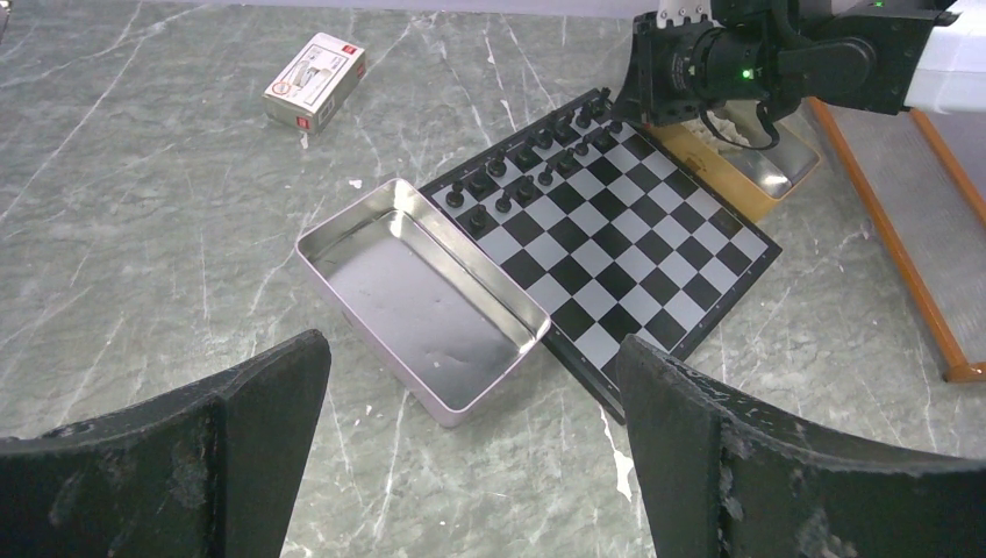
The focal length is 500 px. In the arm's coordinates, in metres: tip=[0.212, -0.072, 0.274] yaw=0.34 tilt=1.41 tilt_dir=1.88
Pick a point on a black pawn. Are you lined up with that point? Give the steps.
Black pawn: pixel (454, 198)
Spot straight below the gripper: (411, 477)
Error right in the image ≈ 0.015 m
Error up in the image ≈ 0.249 m
Image right, in the arm's axes = (cos(yaw), sin(yaw)) = (cos(0.34), sin(0.34)) = (0.943, 0.333)
Image up, in the arm's axes = (-sin(yaw), cos(yaw)) = (-0.333, 0.943)
Move = error right × image right + error up × image up = 0.015 × (0.943, 0.333) + 0.249 × (-0.333, 0.943) = (-0.069, 0.240) m
New position = tip + move = (0.212, -0.072) + (-0.069, 0.240) = (0.143, 0.168) m
Distance to move = √((-0.069)² + 0.240²) = 0.250 m
Lined up (within 0.02 m)? 0.250 ≥ 0.02, so no
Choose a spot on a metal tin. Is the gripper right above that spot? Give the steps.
Metal tin: pixel (443, 314)
Spot straight below the gripper: (411, 477)
Error right in the image ≈ 0.015 m
Error up in the image ≈ 0.136 m
Image right, in the arm's axes = (cos(yaw), sin(yaw)) = (cos(0.34), sin(0.34)) = (0.943, 0.333)
Image up, in the arm's axes = (-sin(yaw), cos(yaw)) = (-0.333, 0.943)
Move = error right × image right + error up × image up = 0.015 × (0.943, 0.333) + 0.136 × (-0.333, 0.943) = (-0.031, 0.133) m
New position = tip + move = (0.212, -0.072) + (-0.031, 0.133) = (0.181, 0.061) m
Distance to move = √((-0.031)² + 0.133²) = 0.137 m
Lined up (within 0.02 m)? 0.137 ≥ 0.02, so no
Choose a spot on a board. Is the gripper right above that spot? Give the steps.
Board: pixel (617, 238)
Spot straight below the gripper: (411, 477)
Error right in the image ≈ 0.181 m
Error up in the image ≈ 0.230 m
Image right, in the arm's axes = (cos(yaw), sin(yaw)) = (cos(0.34), sin(0.34)) = (0.943, 0.333)
Image up, in the arm's axes = (-sin(yaw), cos(yaw)) = (-0.333, 0.943)
Move = error right × image right + error up × image up = 0.181 × (0.943, 0.333) + 0.230 × (-0.333, 0.943) = (0.094, 0.277) m
New position = tip + move = (0.212, -0.072) + (0.094, 0.277) = (0.306, 0.205) m
Distance to move = √(0.094² + 0.277²) = 0.293 m
Lined up (within 0.02 m)? 0.293 ≥ 0.02, so no
